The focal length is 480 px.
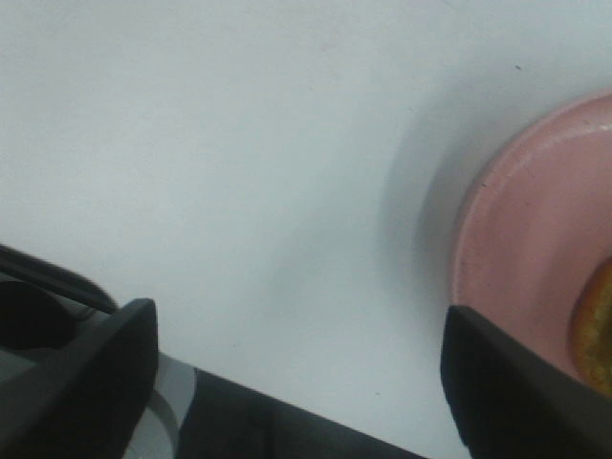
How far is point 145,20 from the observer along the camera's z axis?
0.25m

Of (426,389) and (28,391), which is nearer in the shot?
(28,391)

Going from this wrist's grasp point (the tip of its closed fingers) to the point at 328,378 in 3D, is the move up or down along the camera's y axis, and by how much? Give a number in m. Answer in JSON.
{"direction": "down", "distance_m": 0.063}

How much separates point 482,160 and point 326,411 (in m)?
0.17

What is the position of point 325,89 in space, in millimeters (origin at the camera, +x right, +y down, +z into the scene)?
(11, -67, 263)

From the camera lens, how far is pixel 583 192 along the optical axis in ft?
0.90

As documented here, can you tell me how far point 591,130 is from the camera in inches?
10.59

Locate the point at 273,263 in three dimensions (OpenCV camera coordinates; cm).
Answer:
(-1.8, 2.9, 26.6)

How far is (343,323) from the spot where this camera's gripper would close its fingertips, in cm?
15.4

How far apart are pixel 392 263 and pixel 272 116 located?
4.19 inches

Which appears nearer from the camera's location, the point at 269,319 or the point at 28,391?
the point at 28,391

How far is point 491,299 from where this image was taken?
10.73 inches

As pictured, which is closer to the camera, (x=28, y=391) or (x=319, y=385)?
(x=28, y=391)

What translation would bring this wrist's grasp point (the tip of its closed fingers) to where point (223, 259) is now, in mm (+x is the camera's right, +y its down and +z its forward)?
(-46, -5, 144)

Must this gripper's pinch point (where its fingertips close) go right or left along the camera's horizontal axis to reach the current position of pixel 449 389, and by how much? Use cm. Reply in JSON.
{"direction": "right", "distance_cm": 3.5}

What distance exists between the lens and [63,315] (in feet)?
0.86

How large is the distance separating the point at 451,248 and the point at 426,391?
83mm

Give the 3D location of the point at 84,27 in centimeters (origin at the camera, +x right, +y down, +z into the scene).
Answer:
(-11.5, -9.6, 25.1)

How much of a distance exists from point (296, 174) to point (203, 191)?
5.2 cm

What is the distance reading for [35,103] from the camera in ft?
0.83

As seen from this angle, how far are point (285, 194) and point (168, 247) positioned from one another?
7.0 centimetres

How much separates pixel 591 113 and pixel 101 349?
0.27 metres

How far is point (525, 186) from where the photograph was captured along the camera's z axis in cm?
27.2

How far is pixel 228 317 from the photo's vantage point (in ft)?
0.87

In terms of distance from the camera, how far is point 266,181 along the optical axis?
26.3 cm
